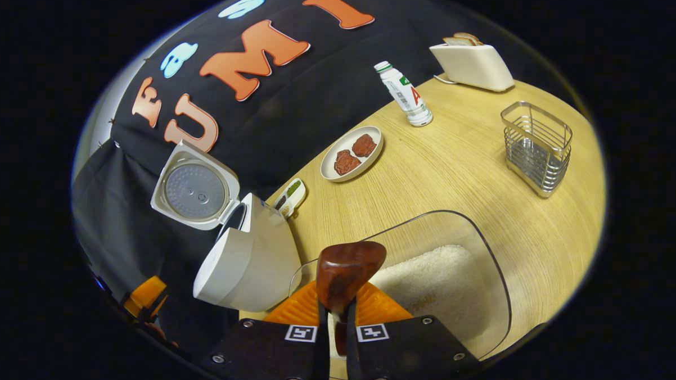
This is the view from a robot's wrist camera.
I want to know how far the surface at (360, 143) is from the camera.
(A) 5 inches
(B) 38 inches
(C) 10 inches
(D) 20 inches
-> D
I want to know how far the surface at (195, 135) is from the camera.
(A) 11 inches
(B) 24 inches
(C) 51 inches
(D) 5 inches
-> B
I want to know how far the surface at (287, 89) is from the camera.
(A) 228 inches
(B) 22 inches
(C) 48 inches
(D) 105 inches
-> B
